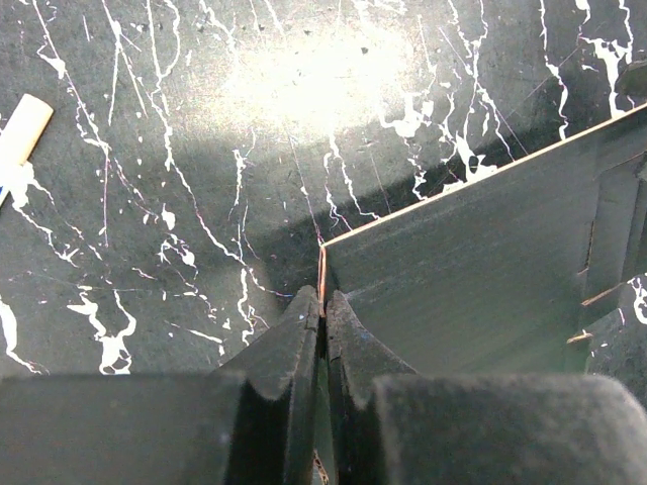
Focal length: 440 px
[request] What distance is the spot at (60, 300) from the camera at? (Unit: inches)
[reply] 8.6
[request] Not the pixel distance, the real one: how far is the spot at (298, 203) from the spot at (37, 129)? (Unit: inches)
[reply] 4.9
[request] Camera distance of the spot at (124, 128)? (Unit: inches)
[reply] 8.1
[request] Distance, the spot at (124, 128) to the spot at (469, 226)? (Unit: inches)
[reply] 6.4
[request] distance camera the spot at (629, 179)
(Unit: inches)
[reply] 7.4
[request] What is the true 3D distance from the spot at (629, 179) to the spot at (639, 250)? (Unit: inches)
[reply] 1.8
[request] please estimate depth for the spot at (639, 250)
(Unit: inches)
[reply] 8.3
[request] quick check: the spot at (469, 226) or the spot at (298, 203) closer to cam?
[reply] spot at (469, 226)
